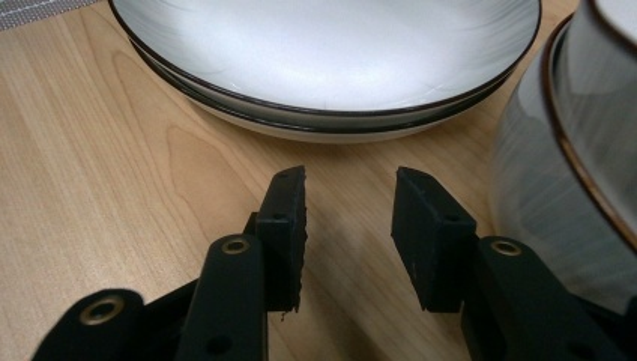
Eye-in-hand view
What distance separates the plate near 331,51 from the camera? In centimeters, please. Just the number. 15.7
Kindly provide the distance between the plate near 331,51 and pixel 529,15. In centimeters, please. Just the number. 8.3
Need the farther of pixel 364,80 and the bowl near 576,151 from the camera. pixel 364,80
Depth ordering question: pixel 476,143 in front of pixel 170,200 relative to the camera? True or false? False.
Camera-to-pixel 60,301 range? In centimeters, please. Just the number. 10.2
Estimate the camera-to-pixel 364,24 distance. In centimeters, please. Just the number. 17.0
